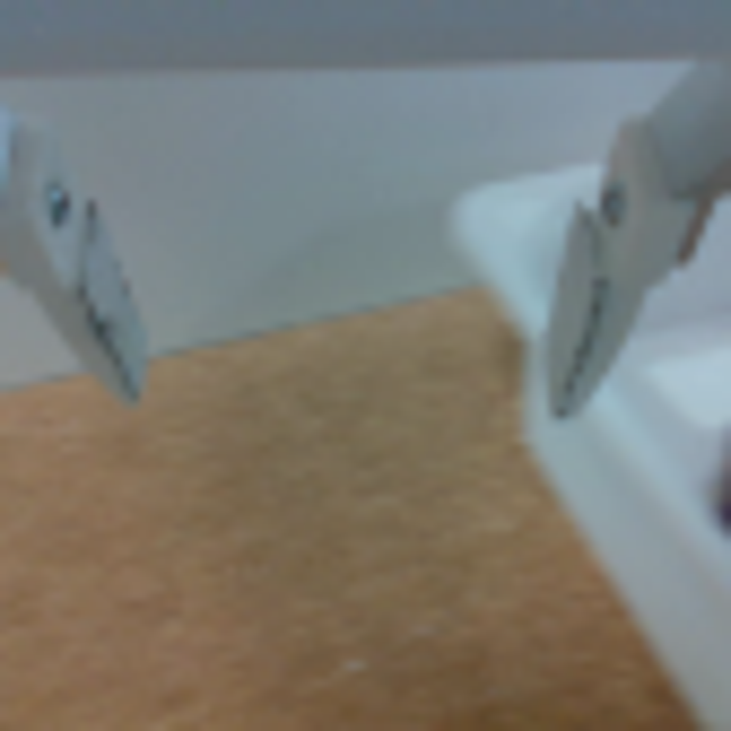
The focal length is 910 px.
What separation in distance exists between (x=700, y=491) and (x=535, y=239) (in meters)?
0.134

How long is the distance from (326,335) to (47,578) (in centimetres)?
18.9

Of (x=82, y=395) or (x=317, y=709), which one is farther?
(x=82, y=395)

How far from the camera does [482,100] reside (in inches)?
17.68

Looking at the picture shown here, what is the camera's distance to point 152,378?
468mm

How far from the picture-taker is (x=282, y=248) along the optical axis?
46.7cm

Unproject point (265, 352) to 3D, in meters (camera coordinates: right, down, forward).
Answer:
(-0.058, -0.008, 0.482)

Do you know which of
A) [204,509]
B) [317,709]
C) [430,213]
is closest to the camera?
[317,709]

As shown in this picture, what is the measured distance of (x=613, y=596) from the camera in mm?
368

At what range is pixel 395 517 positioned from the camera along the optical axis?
0.399 meters

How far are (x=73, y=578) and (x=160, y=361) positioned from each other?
13.5 centimetres

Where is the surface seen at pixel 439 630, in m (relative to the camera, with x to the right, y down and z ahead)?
(0.025, 0.103, 0.357)

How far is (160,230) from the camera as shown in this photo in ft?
1.443

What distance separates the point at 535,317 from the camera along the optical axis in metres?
0.369

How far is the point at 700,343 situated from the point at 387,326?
16.3 cm

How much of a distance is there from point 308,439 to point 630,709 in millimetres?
183

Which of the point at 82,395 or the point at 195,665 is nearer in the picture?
the point at 195,665

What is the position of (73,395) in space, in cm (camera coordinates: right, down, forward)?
(-15.0, 1.5, 45.9)

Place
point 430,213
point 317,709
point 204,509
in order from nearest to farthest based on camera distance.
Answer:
point 317,709, point 204,509, point 430,213

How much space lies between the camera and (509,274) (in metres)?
0.387

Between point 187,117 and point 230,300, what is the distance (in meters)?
0.103

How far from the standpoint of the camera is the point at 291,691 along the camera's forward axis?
1.111 feet
